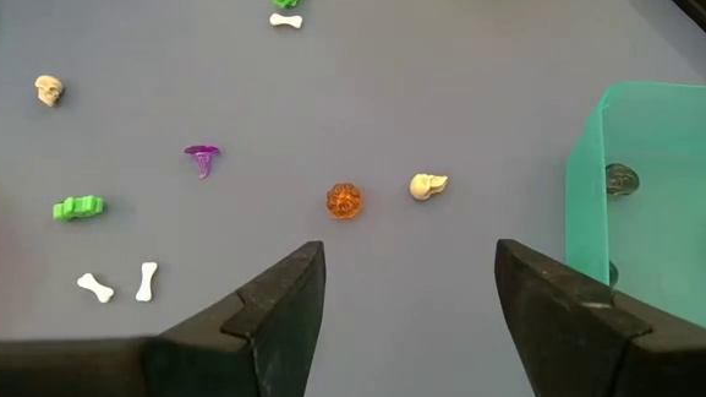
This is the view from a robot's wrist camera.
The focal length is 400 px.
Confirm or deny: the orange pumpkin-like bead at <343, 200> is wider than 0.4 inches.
Yes.
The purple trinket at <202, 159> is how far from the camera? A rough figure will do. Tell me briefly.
It's 11 inches away.
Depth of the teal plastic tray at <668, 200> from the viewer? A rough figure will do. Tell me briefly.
Estimated at 10 inches.
